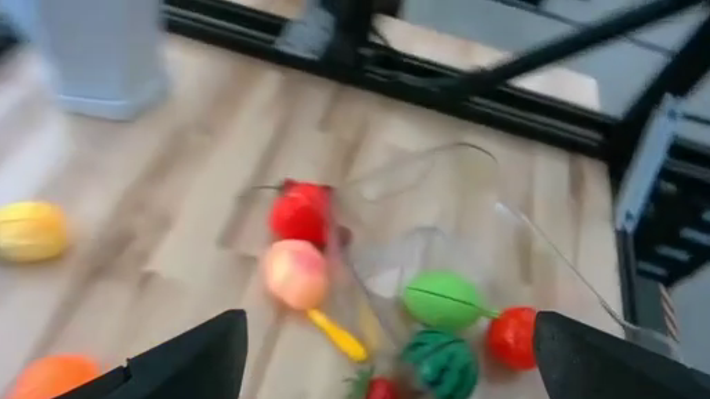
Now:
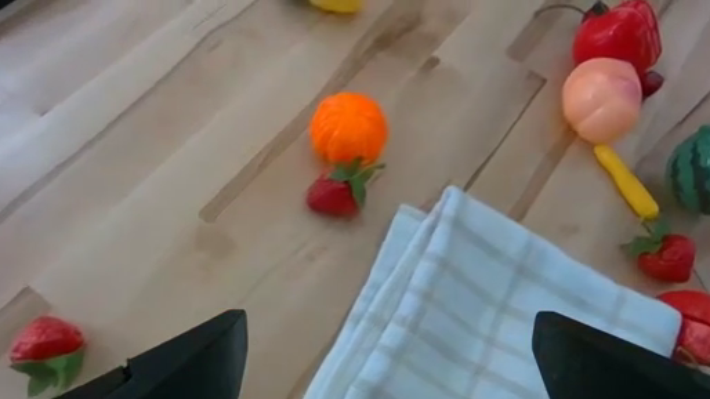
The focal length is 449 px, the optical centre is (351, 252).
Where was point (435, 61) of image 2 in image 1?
[150, 275]
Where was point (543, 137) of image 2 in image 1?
[262, 315]
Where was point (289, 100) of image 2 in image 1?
[1, 368]
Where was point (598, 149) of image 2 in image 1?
[310, 313]
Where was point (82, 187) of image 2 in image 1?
out of view
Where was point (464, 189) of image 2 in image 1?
hidden
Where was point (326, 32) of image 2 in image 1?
[35, 281]
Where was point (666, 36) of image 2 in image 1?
[355, 182]
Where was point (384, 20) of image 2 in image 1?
[95, 248]
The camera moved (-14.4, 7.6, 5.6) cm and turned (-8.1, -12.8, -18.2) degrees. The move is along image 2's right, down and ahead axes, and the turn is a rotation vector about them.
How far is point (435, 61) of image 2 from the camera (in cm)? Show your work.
In image 1: (150, 275)
Lens distortion: small
With the camera's turn undone = (150, 275) rotated by (8.1, 12.8, 18.2) degrees = (271, 168)
Parallax in x = 271 − 435 = -164 px
Pixels from centre = 271 − 351 = -80 px
Depth = (focal length × move right − pixels from centre × move ahead) / parallax = (449 × (-14.4) − (-80) × 5.6) / (-164) = (-6465.6 − (-448)) / (-164) = -6017.6 / (-164) = 36.7 cm
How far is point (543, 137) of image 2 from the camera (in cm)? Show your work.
In image 1: (262, 315)
Lens distortion: small
With the camera's turn undone = (262, 315) rotated by (8.1, 12.8, 18.2) degrees = (357, 237)
Parallax in x = 357 − 543 = -186 px
Pixels from centre = 357 − 351 = 6 px
Depth = (focal length × move right − pixels from centre × move ahead) / parallax = (449 × (-14.4) − 6 × 5.6) / (-186) = (-6465.6 − 33.6) / (-186) = -6499.2 / (-186) = 34.9 cm
